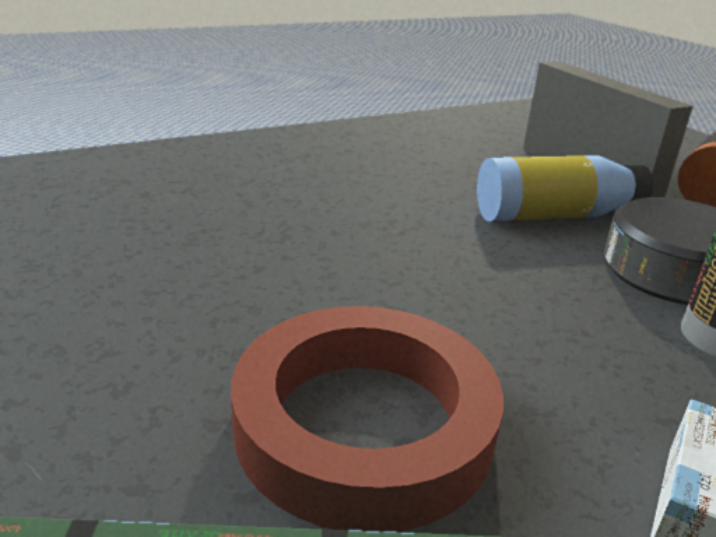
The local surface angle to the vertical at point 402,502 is 0 deg.
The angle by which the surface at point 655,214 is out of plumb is 90 deg.
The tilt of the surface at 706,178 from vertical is 0 deg.
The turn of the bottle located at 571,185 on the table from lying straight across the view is 11 deg.
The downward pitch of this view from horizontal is 30 deg.
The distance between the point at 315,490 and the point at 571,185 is 303mm.
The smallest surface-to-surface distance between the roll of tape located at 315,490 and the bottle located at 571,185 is 157mm.
